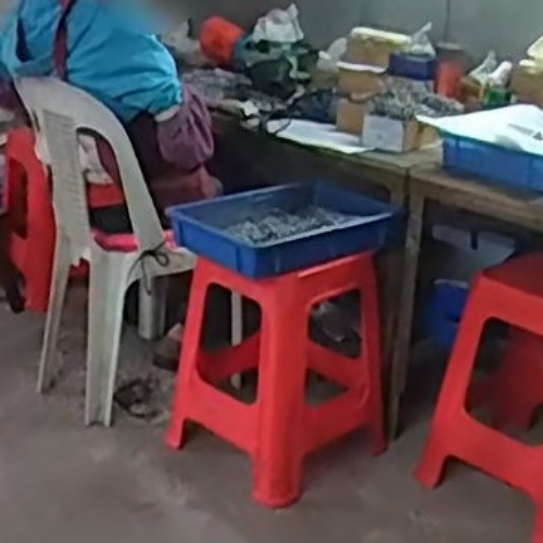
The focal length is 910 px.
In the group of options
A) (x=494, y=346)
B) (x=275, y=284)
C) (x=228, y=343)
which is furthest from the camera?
(x=228, y=343)

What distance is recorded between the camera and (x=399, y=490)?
1.860m

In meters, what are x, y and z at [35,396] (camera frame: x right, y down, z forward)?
(-0.526, 0.278, 2.062)

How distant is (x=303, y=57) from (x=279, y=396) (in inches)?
43.30

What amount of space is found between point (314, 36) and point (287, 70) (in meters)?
0.323

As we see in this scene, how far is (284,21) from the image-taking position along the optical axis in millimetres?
2506

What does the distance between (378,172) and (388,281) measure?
22.3 cm

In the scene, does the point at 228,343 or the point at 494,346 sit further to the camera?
the point at 228,343

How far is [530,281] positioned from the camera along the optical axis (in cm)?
209.8

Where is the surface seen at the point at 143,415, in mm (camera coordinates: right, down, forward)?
(-288, 325, 2079)

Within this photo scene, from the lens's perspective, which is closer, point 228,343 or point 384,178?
point 384,178

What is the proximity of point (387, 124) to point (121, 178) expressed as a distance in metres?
0.554

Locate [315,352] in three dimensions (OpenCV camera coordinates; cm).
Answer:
(9.4, 17.3, 193.2)

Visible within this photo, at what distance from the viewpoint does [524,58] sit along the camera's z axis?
1994 millimetres

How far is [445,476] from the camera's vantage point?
1862 mm

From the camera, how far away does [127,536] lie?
1.658 meters

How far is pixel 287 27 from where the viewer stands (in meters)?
2.472

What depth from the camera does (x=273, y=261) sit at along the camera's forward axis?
65.07 inches

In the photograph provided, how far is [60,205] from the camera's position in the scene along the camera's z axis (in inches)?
75.51

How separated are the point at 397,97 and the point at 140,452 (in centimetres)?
91.6

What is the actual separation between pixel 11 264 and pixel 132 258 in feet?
2.167

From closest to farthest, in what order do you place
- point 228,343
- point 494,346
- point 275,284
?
point 275,284, point 494,346, point 228,343

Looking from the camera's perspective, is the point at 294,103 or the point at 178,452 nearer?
the point at 178,452
